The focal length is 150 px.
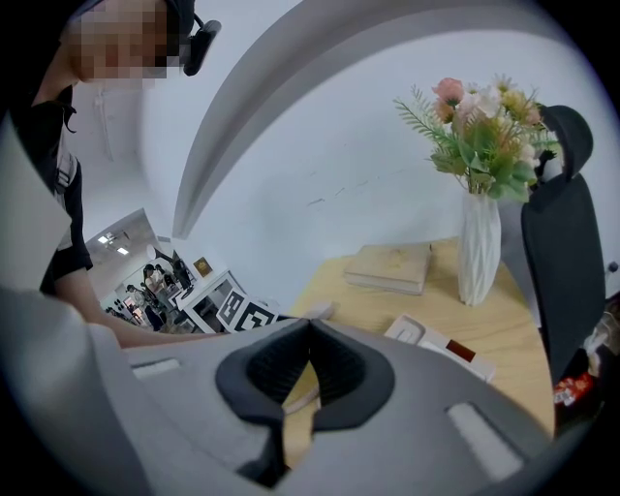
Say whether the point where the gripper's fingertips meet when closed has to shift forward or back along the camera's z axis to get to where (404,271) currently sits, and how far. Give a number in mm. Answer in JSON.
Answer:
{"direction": "forward", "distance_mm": 205}

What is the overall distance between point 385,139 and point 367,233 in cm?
31.4

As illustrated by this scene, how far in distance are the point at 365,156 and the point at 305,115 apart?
0.245 meters

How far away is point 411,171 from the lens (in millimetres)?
345

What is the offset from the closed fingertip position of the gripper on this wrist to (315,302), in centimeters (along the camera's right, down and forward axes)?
(2.1, 12.3, 33.7)

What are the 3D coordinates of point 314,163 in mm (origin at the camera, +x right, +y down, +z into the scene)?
(12, -294, 471)

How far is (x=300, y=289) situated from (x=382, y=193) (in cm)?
72.5

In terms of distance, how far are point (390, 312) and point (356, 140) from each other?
1.562 feet

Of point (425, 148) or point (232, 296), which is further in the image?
point (425, 148)

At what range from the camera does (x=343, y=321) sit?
336mm

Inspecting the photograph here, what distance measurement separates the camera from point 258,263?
1022 millimetres

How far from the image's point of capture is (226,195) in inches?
31.50

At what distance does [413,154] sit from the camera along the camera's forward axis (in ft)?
1.041

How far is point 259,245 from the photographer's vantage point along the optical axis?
89.2 centimetres

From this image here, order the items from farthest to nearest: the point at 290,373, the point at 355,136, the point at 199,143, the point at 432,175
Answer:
the point at 199,143 > the point at 355,136 > the point at 432,175 > the point at 290,373

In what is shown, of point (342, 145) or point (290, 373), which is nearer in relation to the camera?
point (290, 373)

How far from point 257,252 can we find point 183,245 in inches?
77.93

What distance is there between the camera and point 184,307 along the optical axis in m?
1.066

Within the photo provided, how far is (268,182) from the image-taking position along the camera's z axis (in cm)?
60.5

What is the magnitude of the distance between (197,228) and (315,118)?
1593 mm

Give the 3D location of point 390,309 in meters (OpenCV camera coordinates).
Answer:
(0.185, 0.144, 0.297)

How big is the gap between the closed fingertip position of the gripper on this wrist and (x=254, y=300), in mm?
147

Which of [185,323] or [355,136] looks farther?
[185,323]

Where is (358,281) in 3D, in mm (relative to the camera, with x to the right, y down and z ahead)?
(141, 101, 410)

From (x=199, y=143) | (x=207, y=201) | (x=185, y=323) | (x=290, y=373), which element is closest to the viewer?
(x=290, y=373)

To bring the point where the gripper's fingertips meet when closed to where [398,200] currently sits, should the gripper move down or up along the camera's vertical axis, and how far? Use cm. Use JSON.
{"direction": "up", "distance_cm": 19.9}

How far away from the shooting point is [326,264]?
0.619 m
